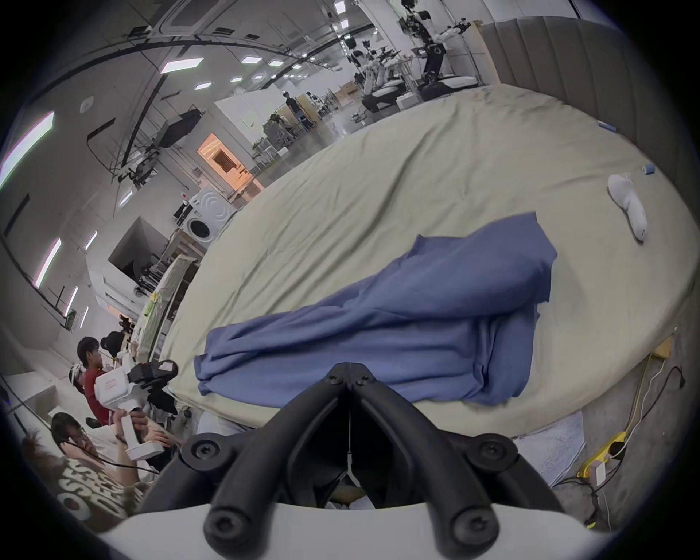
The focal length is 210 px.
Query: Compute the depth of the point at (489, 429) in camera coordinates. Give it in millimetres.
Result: The depth is 129 millimetres.
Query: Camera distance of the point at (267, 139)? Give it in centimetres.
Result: I'd estimate 536.7 centimetres.
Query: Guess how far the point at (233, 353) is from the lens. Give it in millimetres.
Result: The depth is 327 millimetres.
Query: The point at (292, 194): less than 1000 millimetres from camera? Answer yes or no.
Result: Yes.
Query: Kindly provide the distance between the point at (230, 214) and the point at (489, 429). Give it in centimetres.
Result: Somewhere around 350.5 centimetres.
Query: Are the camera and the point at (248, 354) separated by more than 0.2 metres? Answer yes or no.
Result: Yes.
